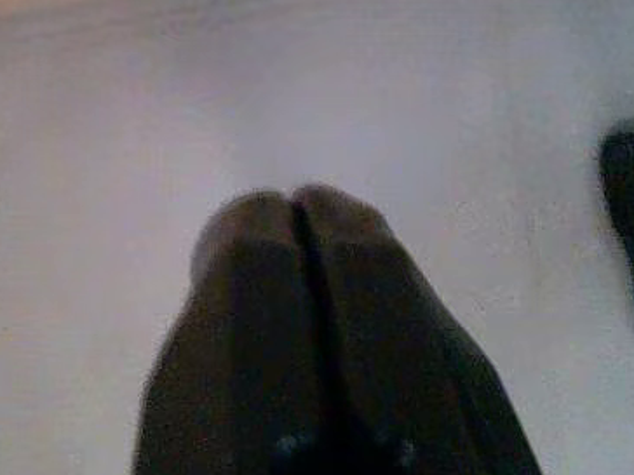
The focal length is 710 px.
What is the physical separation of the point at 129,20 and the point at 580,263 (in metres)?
0.472

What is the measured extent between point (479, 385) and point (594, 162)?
2.147 ft

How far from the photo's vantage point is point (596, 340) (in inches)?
26.76

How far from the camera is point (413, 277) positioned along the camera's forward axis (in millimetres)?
73

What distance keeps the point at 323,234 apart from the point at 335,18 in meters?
0.599

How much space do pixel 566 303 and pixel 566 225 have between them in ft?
0.234

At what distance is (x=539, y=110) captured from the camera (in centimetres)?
66.4

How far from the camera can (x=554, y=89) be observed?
66.3 centimetres

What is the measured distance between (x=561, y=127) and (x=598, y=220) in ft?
0.298

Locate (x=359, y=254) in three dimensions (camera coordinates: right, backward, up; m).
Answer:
(0.004, -0.074, -0.002)

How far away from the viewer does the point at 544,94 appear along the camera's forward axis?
66.3 cm

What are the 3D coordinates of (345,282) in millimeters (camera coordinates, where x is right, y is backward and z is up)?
(3, -71, -4)

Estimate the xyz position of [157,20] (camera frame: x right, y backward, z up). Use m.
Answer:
(-0.148, -0.633, 0.203)

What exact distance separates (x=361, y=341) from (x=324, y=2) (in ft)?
2.027

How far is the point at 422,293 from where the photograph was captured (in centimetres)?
7.2

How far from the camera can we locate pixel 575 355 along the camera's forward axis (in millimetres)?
680

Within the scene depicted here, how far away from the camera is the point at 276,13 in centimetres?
63.9

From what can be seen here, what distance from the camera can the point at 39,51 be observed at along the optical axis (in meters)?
0.631
